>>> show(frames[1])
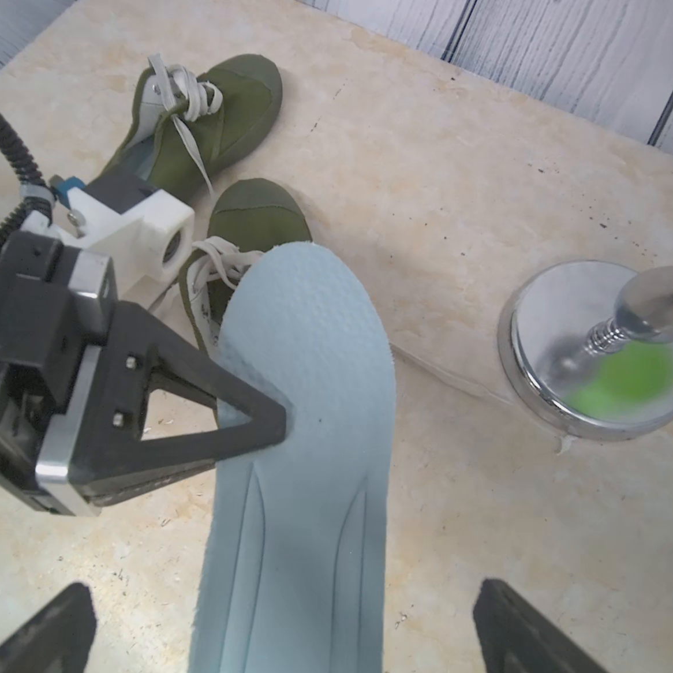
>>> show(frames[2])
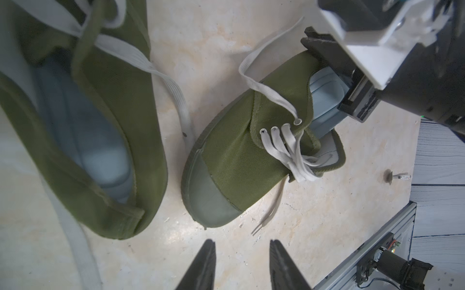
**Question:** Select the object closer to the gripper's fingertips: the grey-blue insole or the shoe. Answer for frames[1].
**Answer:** grey-blue insole

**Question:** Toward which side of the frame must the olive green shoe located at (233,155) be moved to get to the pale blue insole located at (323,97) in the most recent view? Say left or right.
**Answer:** right

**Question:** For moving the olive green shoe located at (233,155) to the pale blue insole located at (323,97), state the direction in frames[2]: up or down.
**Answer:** up

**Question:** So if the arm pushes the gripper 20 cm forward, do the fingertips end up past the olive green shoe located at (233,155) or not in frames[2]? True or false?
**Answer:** True

